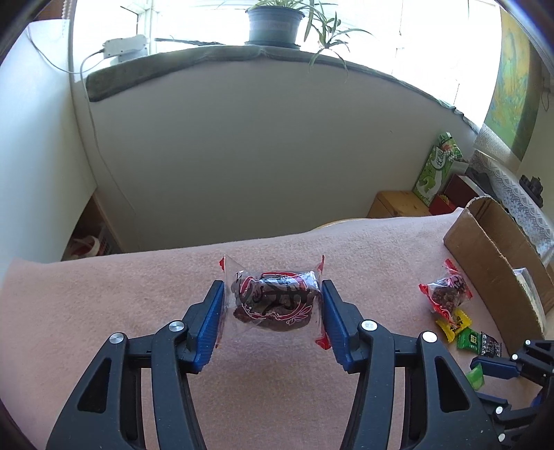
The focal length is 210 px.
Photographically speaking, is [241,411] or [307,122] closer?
[241,411]

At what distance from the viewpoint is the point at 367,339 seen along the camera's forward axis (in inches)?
2.71

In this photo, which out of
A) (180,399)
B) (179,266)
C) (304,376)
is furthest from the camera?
(179,266)

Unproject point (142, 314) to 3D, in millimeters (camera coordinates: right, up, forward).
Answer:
(-100, -65, 132)

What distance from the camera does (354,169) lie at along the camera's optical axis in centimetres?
64.8

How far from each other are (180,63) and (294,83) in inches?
10.55

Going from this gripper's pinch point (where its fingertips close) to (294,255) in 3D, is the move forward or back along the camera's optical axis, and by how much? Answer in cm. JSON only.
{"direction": "forward", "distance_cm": 5.8}

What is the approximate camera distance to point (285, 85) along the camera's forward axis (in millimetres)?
415

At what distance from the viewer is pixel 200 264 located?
172mm

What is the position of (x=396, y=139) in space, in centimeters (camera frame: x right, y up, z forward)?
(42.3, 30.8, 59.3)

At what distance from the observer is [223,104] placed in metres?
0.417

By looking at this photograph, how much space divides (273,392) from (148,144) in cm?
54.1

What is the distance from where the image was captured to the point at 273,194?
64.5 cm

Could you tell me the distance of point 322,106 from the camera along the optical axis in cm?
47.2

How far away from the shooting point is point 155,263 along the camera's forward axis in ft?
0.543

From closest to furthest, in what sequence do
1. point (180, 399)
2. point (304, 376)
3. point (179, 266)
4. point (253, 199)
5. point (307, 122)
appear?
point (180, 399) → point (304, 376) → point (179, 266) → point (307, 122) → point (253, 199)

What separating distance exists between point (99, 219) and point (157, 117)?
1.232 feet

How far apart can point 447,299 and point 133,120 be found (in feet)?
2.043

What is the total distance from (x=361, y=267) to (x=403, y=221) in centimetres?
11.0

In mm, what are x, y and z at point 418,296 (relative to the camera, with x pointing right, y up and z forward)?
(139, -64, 162)

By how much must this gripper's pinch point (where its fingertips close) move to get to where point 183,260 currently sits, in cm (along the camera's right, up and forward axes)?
(-7.8, 0.8, 4.3)

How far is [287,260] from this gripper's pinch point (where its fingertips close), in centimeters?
5.5

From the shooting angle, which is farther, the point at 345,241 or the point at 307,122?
the point at 307,122

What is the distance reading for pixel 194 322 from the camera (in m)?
0.078

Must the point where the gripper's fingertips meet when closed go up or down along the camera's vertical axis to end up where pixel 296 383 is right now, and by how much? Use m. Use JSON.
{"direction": "down", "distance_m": 0.066}

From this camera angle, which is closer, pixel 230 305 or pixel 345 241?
pixel 230 305

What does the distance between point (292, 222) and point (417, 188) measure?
0.590 metres
